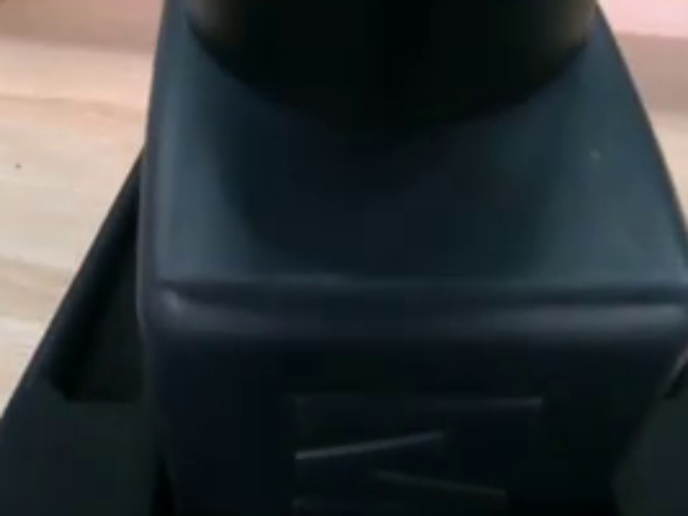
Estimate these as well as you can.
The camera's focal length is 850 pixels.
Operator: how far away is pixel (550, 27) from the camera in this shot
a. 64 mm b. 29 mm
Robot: a.
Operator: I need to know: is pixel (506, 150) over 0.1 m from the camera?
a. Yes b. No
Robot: b.
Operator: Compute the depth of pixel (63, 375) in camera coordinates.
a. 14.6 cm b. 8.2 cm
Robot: b.
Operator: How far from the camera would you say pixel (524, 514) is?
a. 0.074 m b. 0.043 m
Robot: a.
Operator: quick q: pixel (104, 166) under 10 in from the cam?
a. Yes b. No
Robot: b.
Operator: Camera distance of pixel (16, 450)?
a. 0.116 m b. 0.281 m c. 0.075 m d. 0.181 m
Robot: c.
